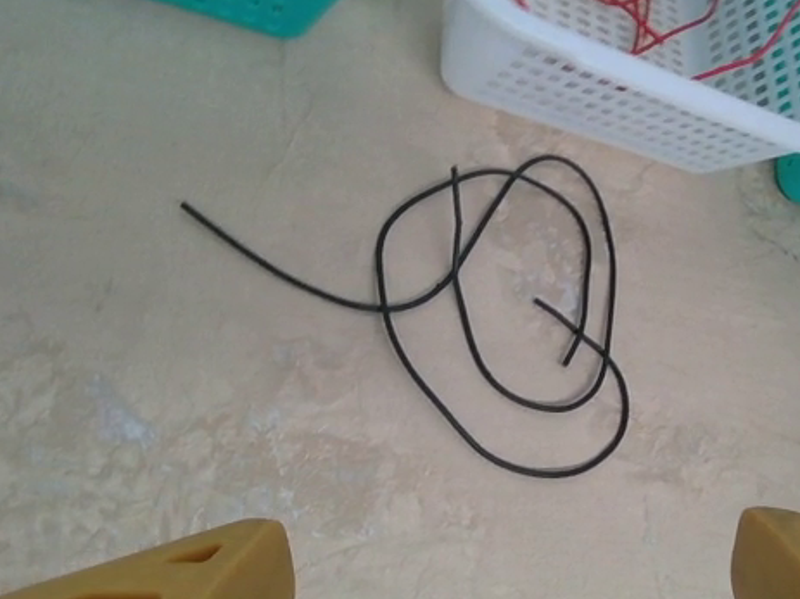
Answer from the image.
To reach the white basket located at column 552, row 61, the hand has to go right.
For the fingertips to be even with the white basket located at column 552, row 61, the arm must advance 10 inches.
